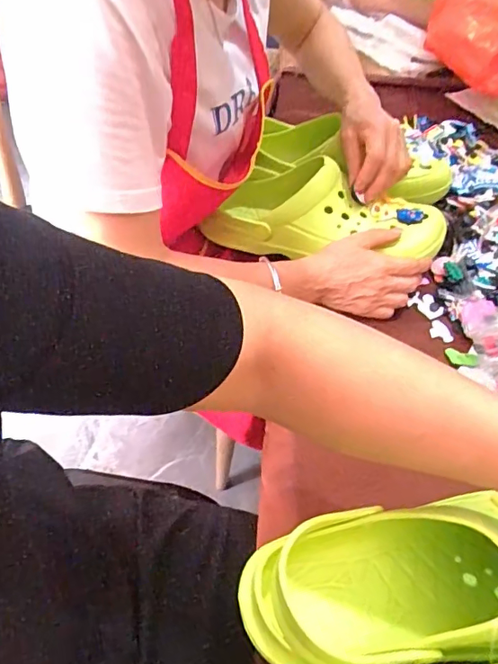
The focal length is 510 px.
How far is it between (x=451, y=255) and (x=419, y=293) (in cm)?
7.4

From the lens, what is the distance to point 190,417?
1160mm

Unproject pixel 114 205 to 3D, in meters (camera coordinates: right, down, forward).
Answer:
(-0.107, -0.100, 0.405)

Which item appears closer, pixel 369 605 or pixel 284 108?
pixel 369 605

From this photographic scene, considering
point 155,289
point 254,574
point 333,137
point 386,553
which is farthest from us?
point 333,137

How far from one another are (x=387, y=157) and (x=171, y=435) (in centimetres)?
80.0

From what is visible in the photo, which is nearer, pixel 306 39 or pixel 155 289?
pixel 155 289

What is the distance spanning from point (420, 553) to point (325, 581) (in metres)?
0.078

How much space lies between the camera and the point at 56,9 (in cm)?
39.9

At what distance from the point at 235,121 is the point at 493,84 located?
1.903 ft

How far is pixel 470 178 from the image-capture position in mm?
700

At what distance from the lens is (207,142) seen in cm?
50.5

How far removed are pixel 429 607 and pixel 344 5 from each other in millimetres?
1010

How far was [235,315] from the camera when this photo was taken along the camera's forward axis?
11.73 inches

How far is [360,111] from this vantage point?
0.573m

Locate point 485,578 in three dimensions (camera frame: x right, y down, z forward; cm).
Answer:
(17.8, 18.5, 38.4)

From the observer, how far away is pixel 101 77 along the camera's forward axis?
14.33 inches

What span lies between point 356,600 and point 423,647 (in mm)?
66

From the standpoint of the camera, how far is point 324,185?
56.6 cm

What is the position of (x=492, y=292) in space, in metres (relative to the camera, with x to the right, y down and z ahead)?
(0.271, -0.044, 0.569)

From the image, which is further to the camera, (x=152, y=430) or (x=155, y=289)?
(x=152, y=430)

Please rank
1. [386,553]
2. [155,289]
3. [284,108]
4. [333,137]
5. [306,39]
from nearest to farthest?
1. [155,289]
2. [386,553]
3. [333,137]
4. [306,39]
5. [284,108]

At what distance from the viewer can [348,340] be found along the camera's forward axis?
1.010 feet
